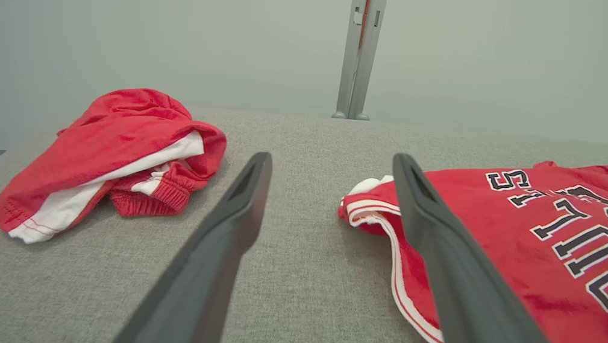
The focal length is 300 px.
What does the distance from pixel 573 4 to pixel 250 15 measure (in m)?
0.782

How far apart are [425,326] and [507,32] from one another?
30.58 inches

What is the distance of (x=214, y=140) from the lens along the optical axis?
28.4 cm

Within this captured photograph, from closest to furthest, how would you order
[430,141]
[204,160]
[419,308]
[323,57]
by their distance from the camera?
[419,308], [204,160], [430,141], [323,57]

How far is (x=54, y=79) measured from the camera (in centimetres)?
69.3

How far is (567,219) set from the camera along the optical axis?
0.233 metres

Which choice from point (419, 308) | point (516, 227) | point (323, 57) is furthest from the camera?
point (323, 57)

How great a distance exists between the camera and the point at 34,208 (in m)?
0.233

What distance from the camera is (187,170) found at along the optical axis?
25.8cm

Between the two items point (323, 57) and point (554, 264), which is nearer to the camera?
point (554, 264)

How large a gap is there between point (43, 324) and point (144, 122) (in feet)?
0.532

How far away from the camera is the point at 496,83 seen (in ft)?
2.432

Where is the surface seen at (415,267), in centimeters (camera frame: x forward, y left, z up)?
(20.5, -7.7, -6.6)

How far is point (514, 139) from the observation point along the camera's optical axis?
1.492 feet

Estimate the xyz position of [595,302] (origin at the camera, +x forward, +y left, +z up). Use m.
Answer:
(0.197, -0.207, -0.095)

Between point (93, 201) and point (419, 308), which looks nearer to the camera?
point (419, 308)

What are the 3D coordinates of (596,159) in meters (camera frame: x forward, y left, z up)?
(0.424, -0.460, 0.017)

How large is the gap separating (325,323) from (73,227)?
20.7cm

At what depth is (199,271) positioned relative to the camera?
0.068 metres

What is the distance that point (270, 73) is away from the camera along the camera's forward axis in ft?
2.329

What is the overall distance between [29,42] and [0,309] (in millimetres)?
720

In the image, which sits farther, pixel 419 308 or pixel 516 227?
pixel 516 227

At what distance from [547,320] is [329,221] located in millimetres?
170
